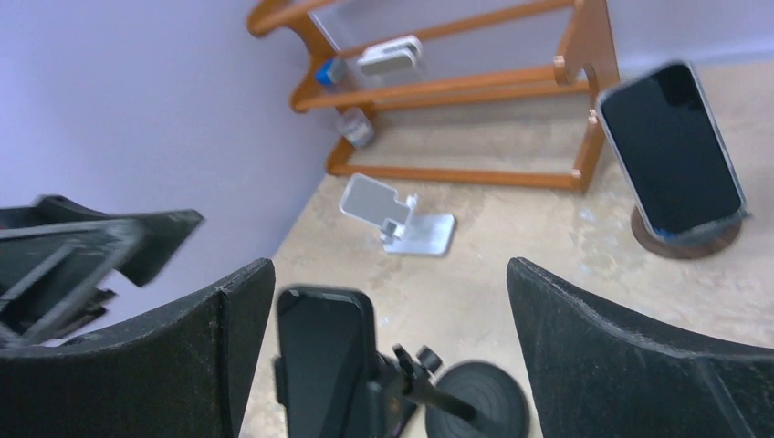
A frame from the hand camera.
**Question:** How far forward, along the gripper's axis, is the phone stand at 707,246 from the tips of the jaws?
**Answer:** 14.0 centimetres

**Question:** Are my fingertips within 70 centimetres of the white folding stand at 414,233? Write 1 for yes and 0 for no.
**Answer:** 1

**Question:** How far left or right should I steer the arm to line up with the phone stand at 707,246?
**Answer:** right 30.7 centimetres

